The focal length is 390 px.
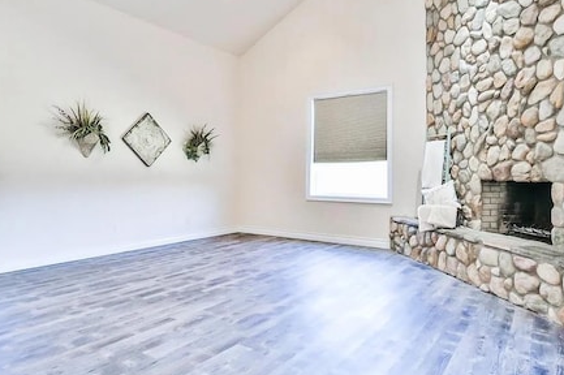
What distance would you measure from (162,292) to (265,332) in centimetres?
147

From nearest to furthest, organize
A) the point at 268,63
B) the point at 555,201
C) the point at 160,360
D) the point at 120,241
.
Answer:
1. the point at 160,360
2. the point at 555,201
3. the point at 120,241
4. the point at 268,63

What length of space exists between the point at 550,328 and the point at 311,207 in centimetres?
421

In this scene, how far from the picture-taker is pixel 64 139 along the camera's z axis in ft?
17.4

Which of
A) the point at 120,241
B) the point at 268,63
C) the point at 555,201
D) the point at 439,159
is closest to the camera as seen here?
the point at 555,201

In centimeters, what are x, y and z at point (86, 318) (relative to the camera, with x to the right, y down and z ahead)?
(-155, 105, 330)

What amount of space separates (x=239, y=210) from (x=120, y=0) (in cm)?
399

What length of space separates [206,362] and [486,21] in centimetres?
457

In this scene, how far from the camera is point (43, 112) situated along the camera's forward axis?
510 centimetres

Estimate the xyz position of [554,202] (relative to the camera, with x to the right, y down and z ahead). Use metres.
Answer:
(2.56, 0.14, 3.39)

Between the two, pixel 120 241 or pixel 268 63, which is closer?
pixel 120 241

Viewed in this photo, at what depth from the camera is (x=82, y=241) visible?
18.1 ft

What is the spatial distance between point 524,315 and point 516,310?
0.38 feet

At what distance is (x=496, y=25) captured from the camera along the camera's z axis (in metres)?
4.11

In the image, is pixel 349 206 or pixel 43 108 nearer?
pixel 43 108

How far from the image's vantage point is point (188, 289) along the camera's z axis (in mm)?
4007

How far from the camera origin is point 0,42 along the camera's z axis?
4.75 m

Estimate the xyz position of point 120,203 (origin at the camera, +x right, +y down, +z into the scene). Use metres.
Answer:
(-2.33, 0.23, 5.91)

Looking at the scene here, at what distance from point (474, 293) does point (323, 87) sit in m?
4.10

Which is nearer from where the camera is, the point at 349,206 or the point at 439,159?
the point at 439,159

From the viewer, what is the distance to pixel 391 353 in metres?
2.51

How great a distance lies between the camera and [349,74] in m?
6.15

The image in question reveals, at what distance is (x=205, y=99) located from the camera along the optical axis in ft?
23.2
